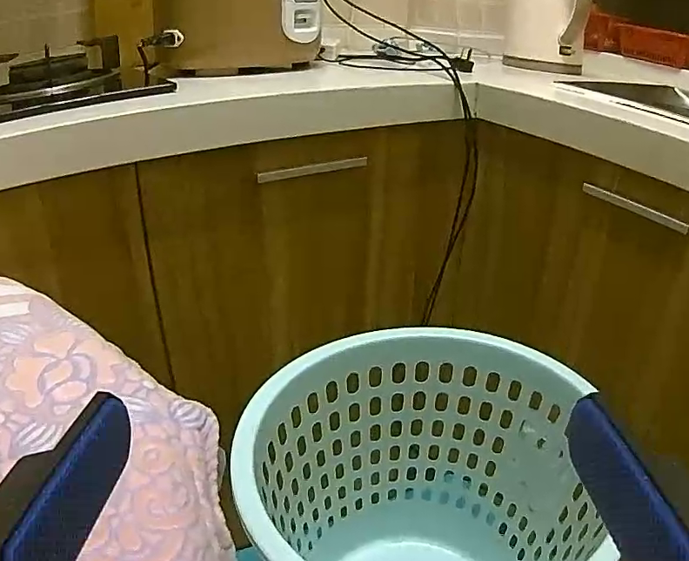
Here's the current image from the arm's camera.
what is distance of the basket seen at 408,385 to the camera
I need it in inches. I'd say 17.7 inches.
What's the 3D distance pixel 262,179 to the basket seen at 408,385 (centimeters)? Around 27.2 centimeters, point to point.
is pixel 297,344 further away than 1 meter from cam no
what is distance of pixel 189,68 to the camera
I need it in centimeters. It's about 66.8 centimeters away.
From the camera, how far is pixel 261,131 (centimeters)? The camera is 54.2 centimeters from pixel 261,131.
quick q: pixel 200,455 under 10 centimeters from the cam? no
